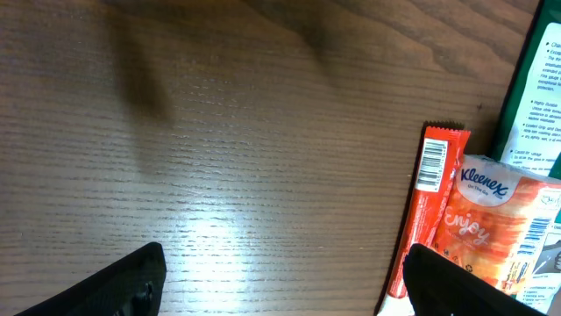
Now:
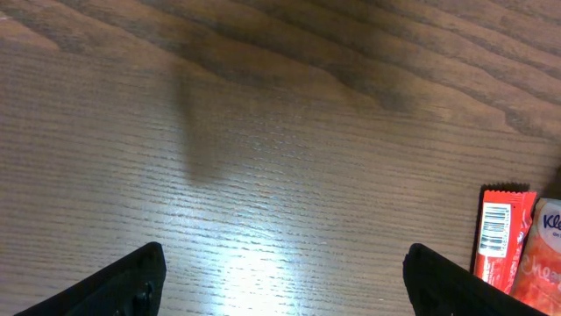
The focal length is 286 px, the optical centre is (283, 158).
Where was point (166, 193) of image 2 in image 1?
[64, 154]
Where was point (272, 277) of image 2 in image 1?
[205, 237]
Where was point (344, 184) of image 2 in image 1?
[274, 132]
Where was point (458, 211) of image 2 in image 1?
[391, 153]
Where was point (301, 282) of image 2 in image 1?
[237, 238]
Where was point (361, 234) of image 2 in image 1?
[296, 184]
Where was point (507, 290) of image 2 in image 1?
[435, 225]
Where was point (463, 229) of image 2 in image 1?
[396, 171]
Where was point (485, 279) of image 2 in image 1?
[418, 214]
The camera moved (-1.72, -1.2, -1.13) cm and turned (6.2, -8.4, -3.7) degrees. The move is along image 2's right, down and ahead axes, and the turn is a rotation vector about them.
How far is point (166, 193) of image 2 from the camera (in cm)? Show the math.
Same point in image 1: (64, 154)
Lens distortion: small
Corrected for the turn = (64, 154) rotated by (-6.2, 8.4, 3.7) degrees = (124, 172)
Shift in x = 124 - 166 = -42 px
Pixels from centre = 124 - 283 = -159 px
Depth = (focal length · move right - pixels from centre · move ahead) / shift = (286 · (-1.72) - (-159) · (-1.13)) / (-42) = (-491.92 - 179.67) / (-42) = -671.59 / (-42) = 16.0 cm
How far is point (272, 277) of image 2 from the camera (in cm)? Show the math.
Same point in image 1: (205, 237)
Lens distortion: small
Corrected for the turn = (205, 237) rotated by (-6.2, 8.4, 3.7) degrees = (241, 265)
Shift in x = 241 - 272 = -31 px
Pixels from centre = 241 - 283 = -42 px
Depth = (focal length · move right - pixels from centre · move ahead) / shift = (286 · (-1.72) - (-42) · (-1.13)) / (-31) = (-491.92 - 47.46) / (-31) = -539.38 / (-31) = 17.4 cm
